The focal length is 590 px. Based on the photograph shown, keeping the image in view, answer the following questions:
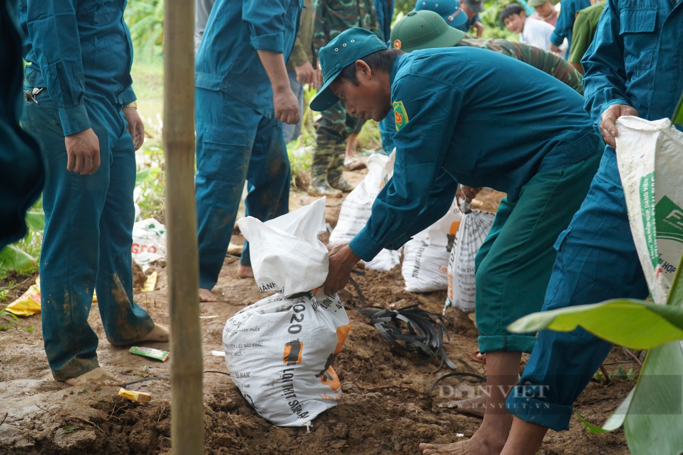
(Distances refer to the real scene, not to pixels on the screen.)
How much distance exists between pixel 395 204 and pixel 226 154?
1439 mm

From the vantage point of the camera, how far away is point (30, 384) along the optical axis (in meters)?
2.34

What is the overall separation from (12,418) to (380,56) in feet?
6.10

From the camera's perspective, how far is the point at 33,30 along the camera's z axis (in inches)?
81.2

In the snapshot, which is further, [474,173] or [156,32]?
[156,32]

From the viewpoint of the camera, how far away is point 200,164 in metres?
3.34

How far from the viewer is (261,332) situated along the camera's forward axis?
2234 mm

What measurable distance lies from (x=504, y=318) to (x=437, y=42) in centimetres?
205

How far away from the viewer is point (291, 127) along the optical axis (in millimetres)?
5250

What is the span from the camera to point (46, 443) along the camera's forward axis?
194 centimetres

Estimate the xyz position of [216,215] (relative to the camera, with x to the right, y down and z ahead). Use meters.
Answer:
(-0.70, -0.07, 3.34)

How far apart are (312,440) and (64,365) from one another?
104 centimetres

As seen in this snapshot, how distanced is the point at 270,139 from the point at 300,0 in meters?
0.83

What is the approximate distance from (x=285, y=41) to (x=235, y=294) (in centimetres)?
152

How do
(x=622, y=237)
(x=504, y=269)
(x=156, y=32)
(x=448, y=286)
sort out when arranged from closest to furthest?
1. (x=622, y=237)
2. (x=504, y=269)
3. (x=448, y=286)
4. (x=156, y=32)

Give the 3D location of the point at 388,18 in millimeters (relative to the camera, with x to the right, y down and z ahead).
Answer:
(440, -1978, 5613)

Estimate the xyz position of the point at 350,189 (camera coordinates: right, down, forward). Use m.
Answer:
(0.09, -0.38, 5.90)

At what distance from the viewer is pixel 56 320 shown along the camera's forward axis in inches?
92.0

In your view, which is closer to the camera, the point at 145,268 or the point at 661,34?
the point at 661,34

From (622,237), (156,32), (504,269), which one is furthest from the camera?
(156,32)

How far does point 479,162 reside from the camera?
2.21 metres

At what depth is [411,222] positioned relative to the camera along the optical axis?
2.20 metres
